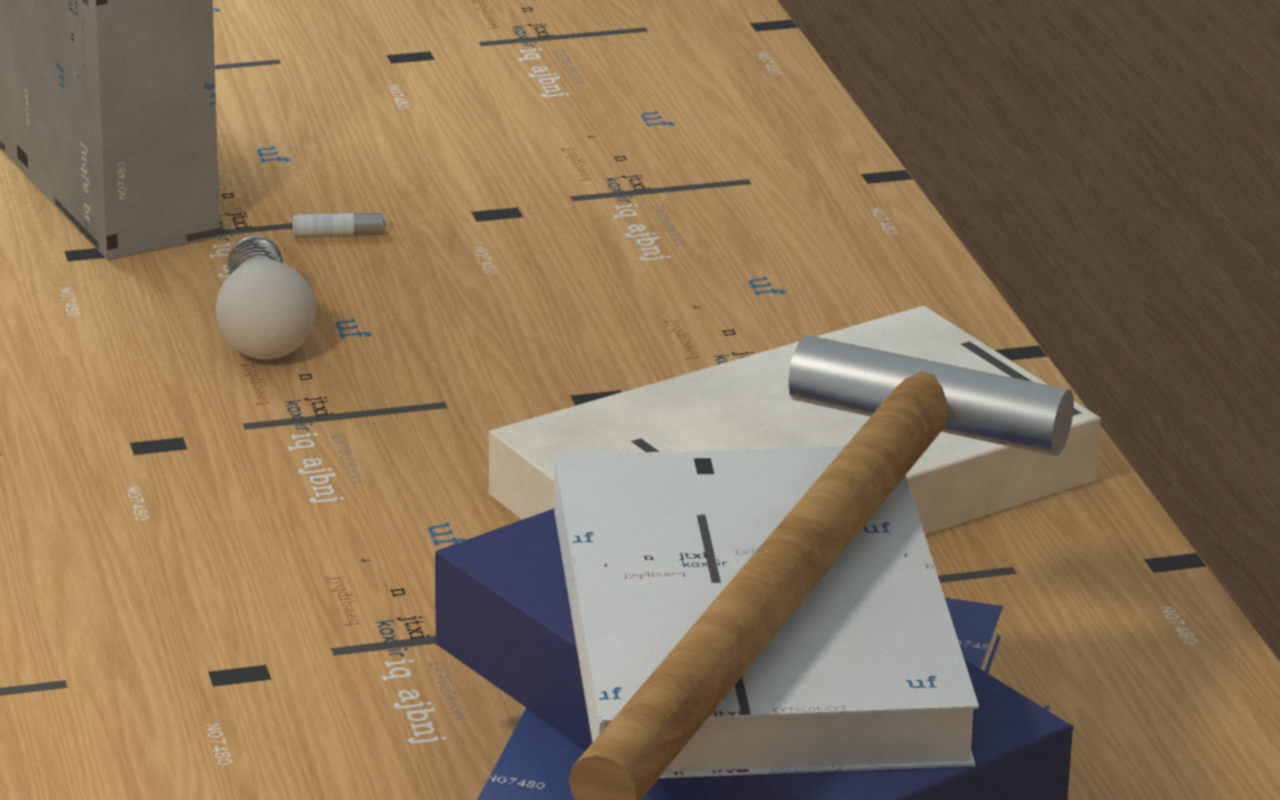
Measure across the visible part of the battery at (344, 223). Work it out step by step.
True size ≈ 4.5 cm
Opposite edges: (293, 225), (385, 223)
Size in pixels = √((385 − 293)² + (225 − 223)²) = 92 px
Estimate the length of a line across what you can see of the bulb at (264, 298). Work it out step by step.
True size ≈ 4.4 cm
Opposite edges: (221, 287), (314, 311)
Size in pixels = √((314 − 221)² + (311 − 287)²) = 96 px
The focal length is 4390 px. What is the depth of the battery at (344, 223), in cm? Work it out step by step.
Distance = focal length × true size / size in pixels = 4390 × 4.5 / 92 = 214.7 cm
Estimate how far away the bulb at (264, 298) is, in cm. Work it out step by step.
Distance = focal length × true size / size in pixels = 4390 × 4.4 / 96 = 201.2 cm
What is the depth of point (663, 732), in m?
1.491
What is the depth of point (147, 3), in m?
2.061
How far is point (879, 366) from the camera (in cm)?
172.8
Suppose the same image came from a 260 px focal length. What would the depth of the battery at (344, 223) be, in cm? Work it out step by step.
Distance = focal length × true size / size in pixels = 260 × 4.5 / 92 = 12.7 cm
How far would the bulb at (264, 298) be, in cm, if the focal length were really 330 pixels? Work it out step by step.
Distance = focal length × true size / size in pixels = 330 × 4.4 / 96 = 15.1 cm
